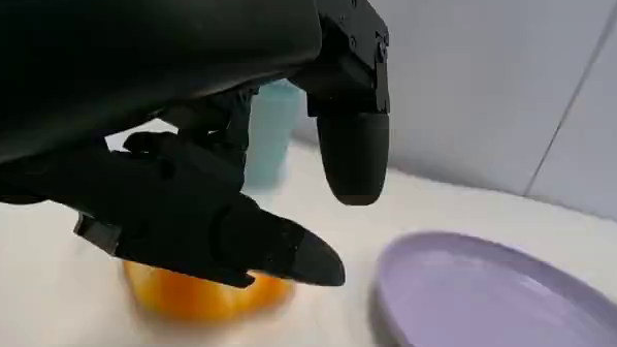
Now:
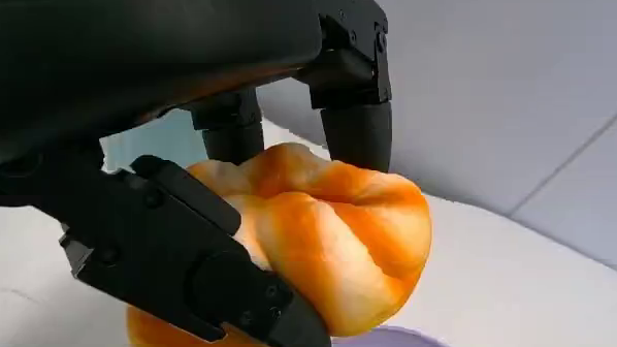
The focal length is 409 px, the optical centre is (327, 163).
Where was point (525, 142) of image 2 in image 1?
[521, 124]
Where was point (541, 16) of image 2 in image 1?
[508, 22]
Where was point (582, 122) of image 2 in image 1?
[561, 99]
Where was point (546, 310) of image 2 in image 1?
[574, 251]
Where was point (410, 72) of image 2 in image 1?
[419, 82]
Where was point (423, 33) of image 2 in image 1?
[425, 49]
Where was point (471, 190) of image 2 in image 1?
[486, 176]
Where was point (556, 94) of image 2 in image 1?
[535, 80]
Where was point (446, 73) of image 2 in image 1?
[447, 78]
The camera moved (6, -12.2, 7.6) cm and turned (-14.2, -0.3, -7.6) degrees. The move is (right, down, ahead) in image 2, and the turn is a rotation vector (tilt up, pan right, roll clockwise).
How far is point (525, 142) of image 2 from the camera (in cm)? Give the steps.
Same point in image 1: (521, 124)
Lens distortion: small
Without the rotation = (521, 124) rotated by (14.2, 0.3, 7.6) degrees = (544, 45)
Shift in y = 45 − 142 = -97 px
Pixels from centre = 45 − 163 = -118 px
Depth = (focal length × move down − pixels from centre × move ahead) / shift = (409 × (-12.2) − (-118) × 7.6) / (-97) = (-4989.8 − (-896.8)) / (-97) = -4093 / (-97) = 42.2 cm
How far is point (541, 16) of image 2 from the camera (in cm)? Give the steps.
Same point in image 1: (508, 22)
Lens distortion: small
Without the rotation = (508, 22) rotated by (14.2, 0.3, 7.6) degrees = (559, -75)
Shift in y = -75 − 16 = -91 px
Pixels from centre = -75 − 163 = -238 px
Depth = (focal length × move down − pixels from centre × move ahead) / shift = (409 × (-12.2) − (-238) × 7.6) / (-91) = (-4989.8 − (-1808.8)) / (-91) = -3181 / (-91) = 35.0 cm
